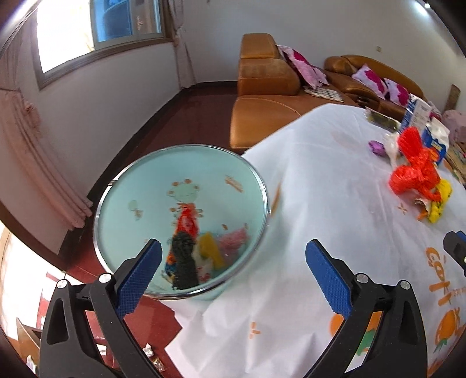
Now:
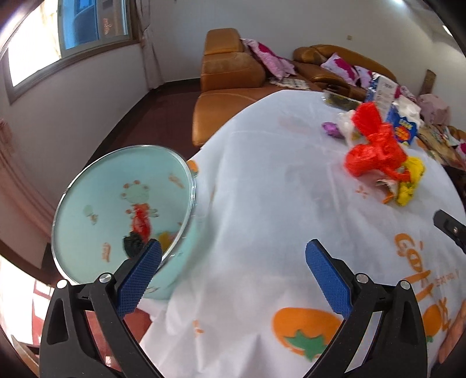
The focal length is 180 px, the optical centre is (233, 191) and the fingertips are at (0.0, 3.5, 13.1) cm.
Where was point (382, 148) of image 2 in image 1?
[421, 170]
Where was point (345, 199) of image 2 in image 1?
[390, 214]
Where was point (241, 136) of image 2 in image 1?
[303, 147]
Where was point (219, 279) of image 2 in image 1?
[288, 283]
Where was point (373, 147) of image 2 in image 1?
[414, 169]
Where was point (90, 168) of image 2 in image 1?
[139, 163]
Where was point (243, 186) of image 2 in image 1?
[314, 197]
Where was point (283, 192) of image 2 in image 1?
[347, 204]
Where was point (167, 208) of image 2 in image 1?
[215, 209]
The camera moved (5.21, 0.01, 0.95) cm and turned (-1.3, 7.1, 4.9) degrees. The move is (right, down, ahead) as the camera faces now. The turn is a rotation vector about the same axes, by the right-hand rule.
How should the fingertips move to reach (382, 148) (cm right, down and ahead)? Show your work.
Match in image 1: (421, 170)
Lens distortion: too large to triangulate
Estimated depth ≈ 15.6 cm
Right of the camera ≈ 17.9 cm
Down from the camera ≈ -5.2 cm
From the fingertips = (right, down, depth) − fingertips = (17.9, -5.2, 15.6) − (0.0, 3.5, 13.1) = (17.9, -8.7, 2.5) cm
Between the fingers? no
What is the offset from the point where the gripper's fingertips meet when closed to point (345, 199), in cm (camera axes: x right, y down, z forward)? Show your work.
Match in image 1: (390, 214)
Lens distortion: too large to triangulate
Estimated depth ≈ 17.1 cm
Right of the camera ≈ 12.4 cm
Down from the camera ≈ 1.0 cm
From the fingertips = (right, down, depth) − fingertips = (12.4, 1.0, 17.1) − (0.0, 3.5, 13.1) = (12.4, -2.5, 4.0) cm
Between the fingers? no
